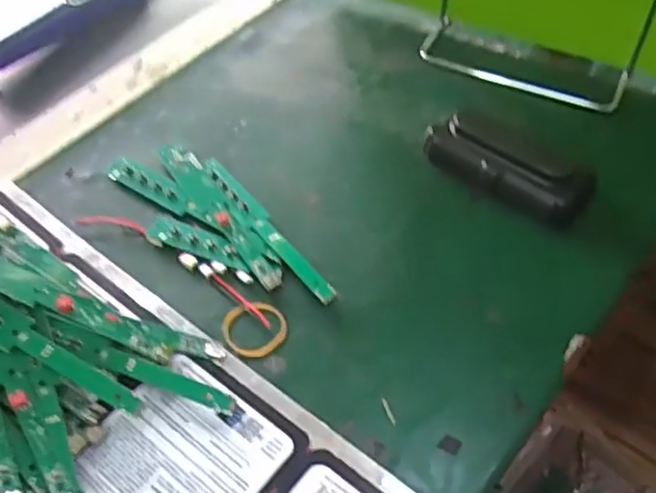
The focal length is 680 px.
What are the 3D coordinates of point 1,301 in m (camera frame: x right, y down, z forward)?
(-0.162, 0.028, 0.340)

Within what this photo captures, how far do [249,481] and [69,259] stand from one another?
0.560ft

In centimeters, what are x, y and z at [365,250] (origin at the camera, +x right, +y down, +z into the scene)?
(2.2, 0.3, 40.4)

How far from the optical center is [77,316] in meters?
0.347

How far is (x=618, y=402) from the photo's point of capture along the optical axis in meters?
0.954

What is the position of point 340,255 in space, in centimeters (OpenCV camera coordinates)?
(0.7, 0.5, 40.2)

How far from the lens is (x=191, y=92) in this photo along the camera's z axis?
1.655ft

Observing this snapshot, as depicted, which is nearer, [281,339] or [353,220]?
[281,339]

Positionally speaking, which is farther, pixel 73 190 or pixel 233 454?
pixel 73 190

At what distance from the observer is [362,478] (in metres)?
0.312

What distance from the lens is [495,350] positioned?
0.365m

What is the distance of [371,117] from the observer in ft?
1.572

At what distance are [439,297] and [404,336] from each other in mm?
32

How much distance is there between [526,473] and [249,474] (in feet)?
1.527

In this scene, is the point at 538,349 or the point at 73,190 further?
the point at 73,190

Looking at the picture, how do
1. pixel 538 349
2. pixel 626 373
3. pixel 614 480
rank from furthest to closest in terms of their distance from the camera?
1. pixel 626 373
2. pixel 614 480
3. pixel 538 349

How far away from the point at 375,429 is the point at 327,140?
0.208 metres

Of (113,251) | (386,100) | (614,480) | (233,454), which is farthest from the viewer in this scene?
(614,480)

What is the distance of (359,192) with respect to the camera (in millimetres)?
436

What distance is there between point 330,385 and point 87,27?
38.6 centimetres

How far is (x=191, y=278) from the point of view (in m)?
0.400

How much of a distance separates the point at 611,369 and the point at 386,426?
2.242 feet

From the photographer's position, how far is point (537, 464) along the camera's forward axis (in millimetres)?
702
